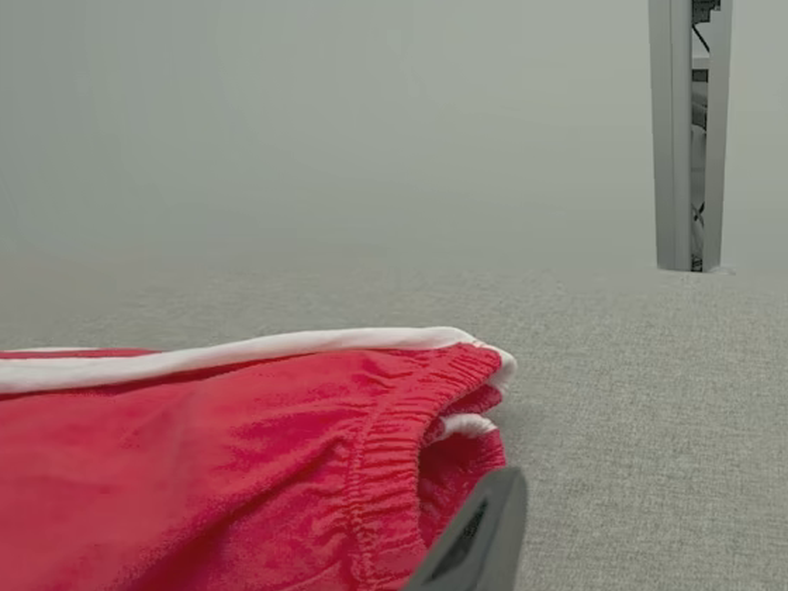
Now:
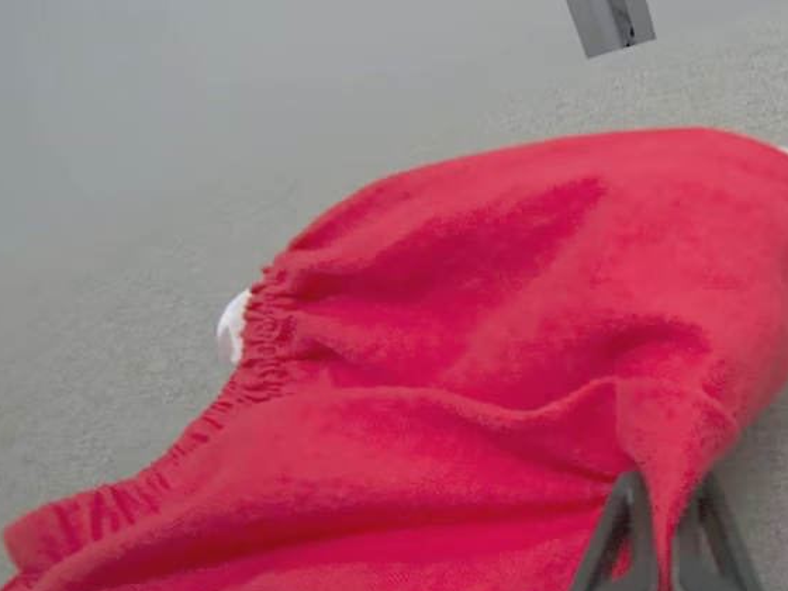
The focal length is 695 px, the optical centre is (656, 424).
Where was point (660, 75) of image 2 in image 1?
[741, 328]
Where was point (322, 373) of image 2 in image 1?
hidden
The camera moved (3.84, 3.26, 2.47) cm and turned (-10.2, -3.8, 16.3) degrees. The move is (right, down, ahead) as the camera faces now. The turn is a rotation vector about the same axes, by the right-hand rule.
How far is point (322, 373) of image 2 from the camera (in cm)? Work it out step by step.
In image 1: hidden, so can't triangulate
Depth by eye ≈ 14.7 cm
